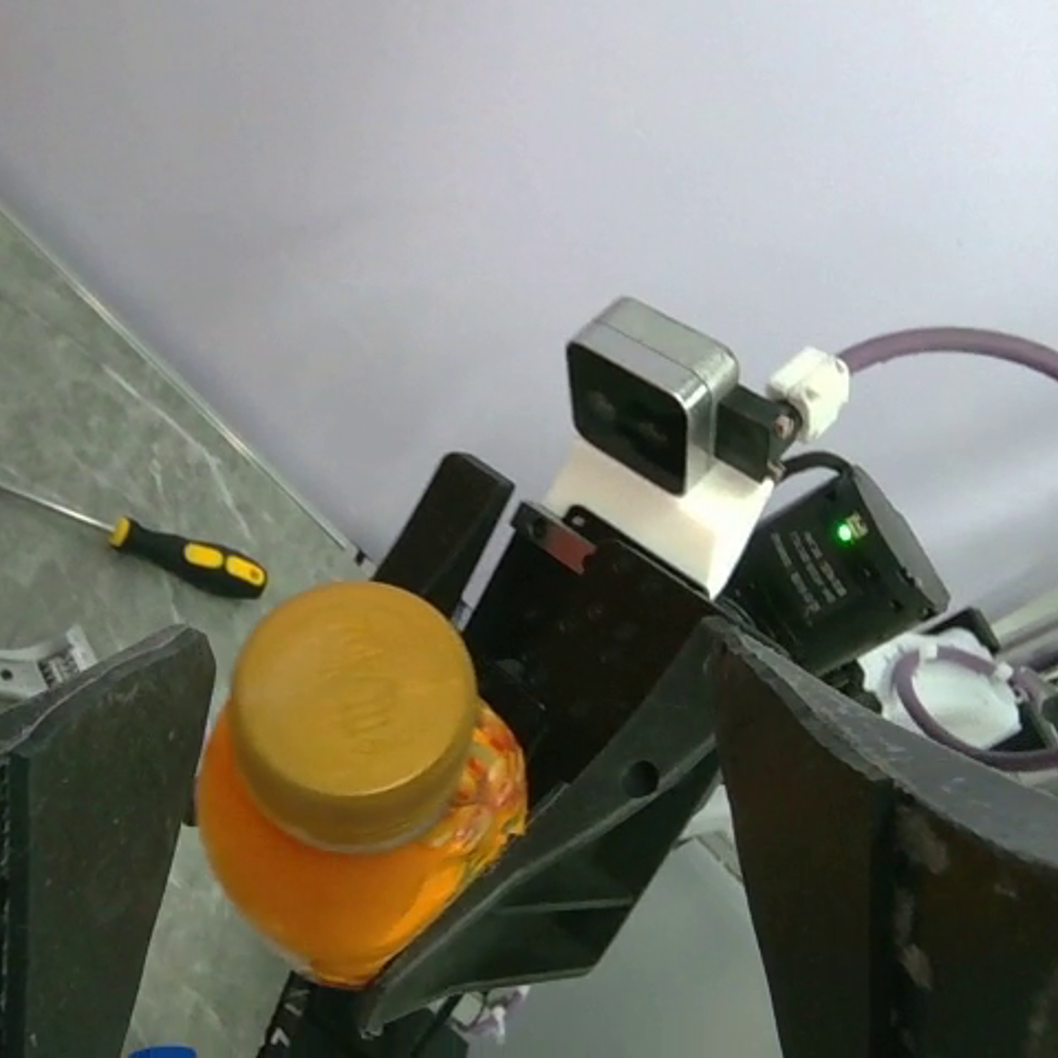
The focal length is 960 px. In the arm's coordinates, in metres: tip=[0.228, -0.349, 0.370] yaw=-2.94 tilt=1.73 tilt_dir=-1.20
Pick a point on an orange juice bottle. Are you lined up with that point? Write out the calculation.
Orange juice bottle: at (358, 799)
Where the gripper would land, going straight down: (416, 675)
Offset right in the image ~ 0.000 m
Offset up in the image ~ -0.017 m
Image right, in the arm's axes = (cos(yaw), sin(yaw)) = (cos(-2.94), sin(-2.94)) = (-0.980, -0.200)
Image up, in the arm's axes = (-sin(yaw), cos(yaw)) = (0.200, -0.980)
Move = offset right * image right + offset up * image up = 0.000 * (-0.980, -0.200) + (-0.017) * (0.200, -0.980) = (-0.003, 0.017) m
Goal = tip + move = (0.228, -0.349) + (-0.003, 0.017) = (0.225, -0.332) m
Length of the move = sqrt((-0.003)**2 + 0.017**2) = 0.017 m
Lined up (within 0.02 m)? 0.017 < 0.02, so yes
